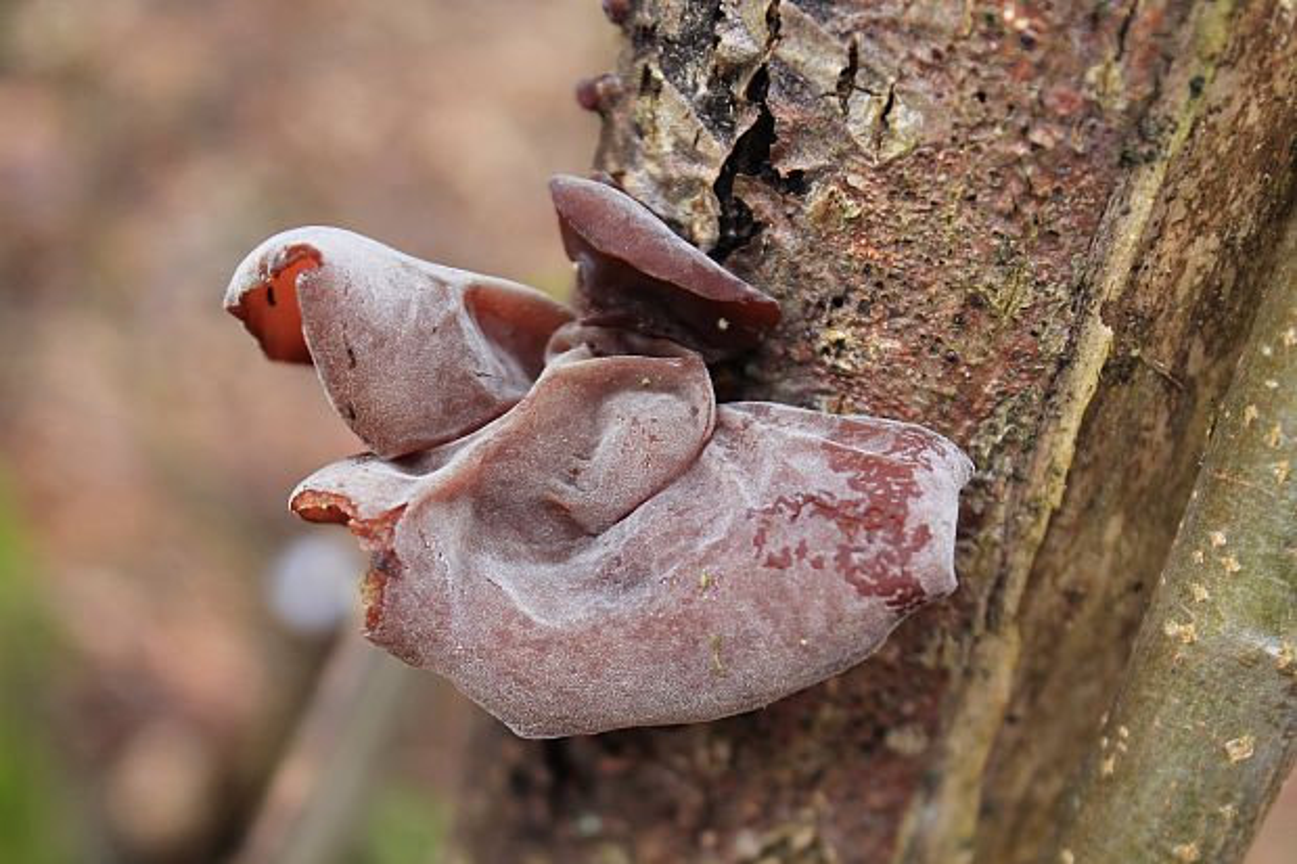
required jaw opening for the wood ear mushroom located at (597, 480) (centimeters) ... 5.0
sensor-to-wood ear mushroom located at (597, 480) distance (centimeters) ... 21.1
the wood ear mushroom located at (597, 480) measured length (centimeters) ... 7.5
